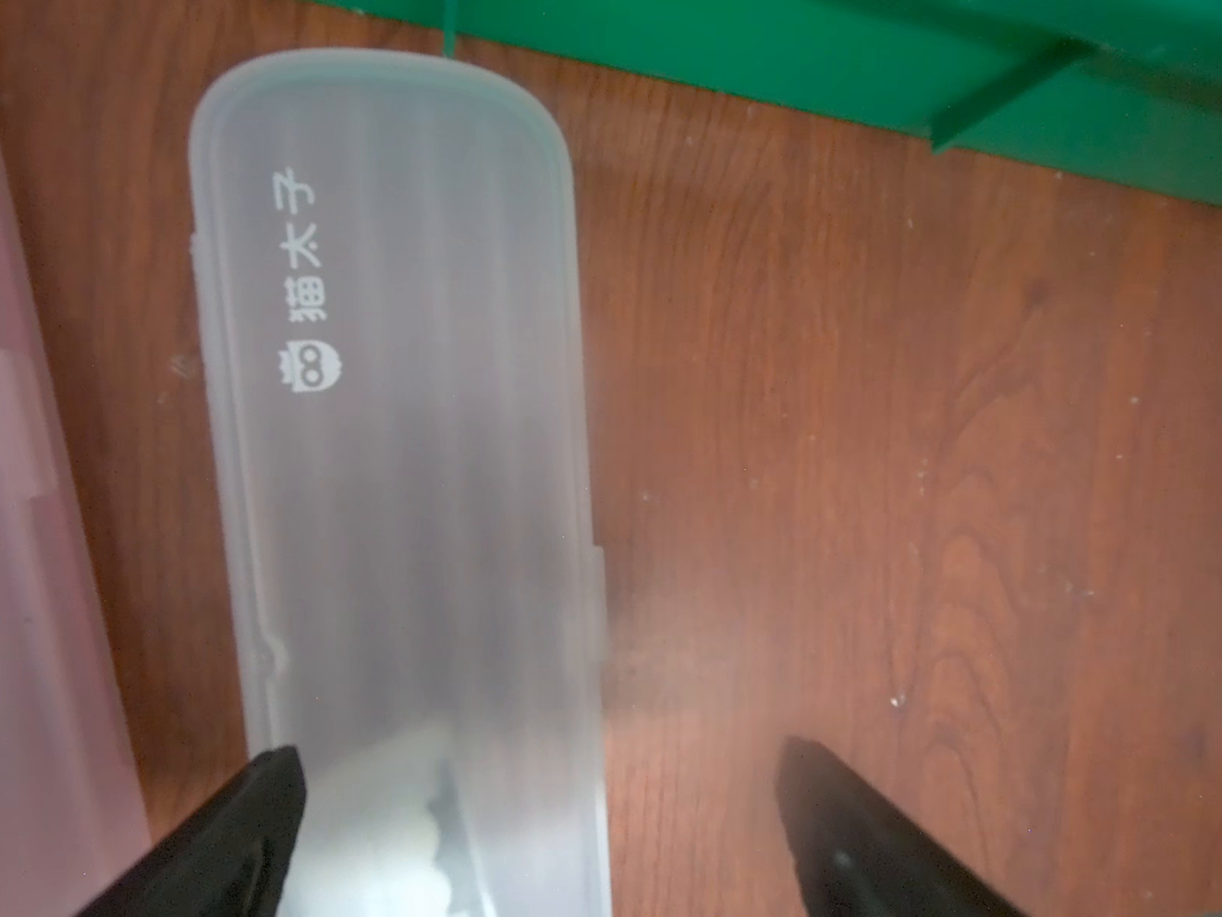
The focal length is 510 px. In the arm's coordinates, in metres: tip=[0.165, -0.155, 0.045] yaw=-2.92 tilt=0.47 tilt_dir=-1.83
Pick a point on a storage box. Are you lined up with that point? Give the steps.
Storage box: pixel (855, 47)
Where the gripper would land: (522, 700)
Error right in the picture: about 0.069 m
Error up in the picture: about 0.133 m
Picture right, in the arm's axes = (cos(yaw), sin(yaw)) = (cos(-2.92), sin(-2.92)) = (-0.976, -0.220)
Picture up, in the arm's axes = (-sin(yaw), cos(yaw)) = (0.220, -0.976)
Move = error right * picture right + error up * picture up = 0.069 * (-0.976, -0.220) + 0.133 * (0.220, -0.976) = (-0.038, -0.145) m
New position = tip + move = (0.165, -0.155) + (-0.038, -0.145) = (0.127, -0.300) m
Distance to move = sqrt((-0.038)^2 + (-0.145)^2) = 0.150 m
Lined up (within 0.02 m)? 0.150 >= 0.02, so no
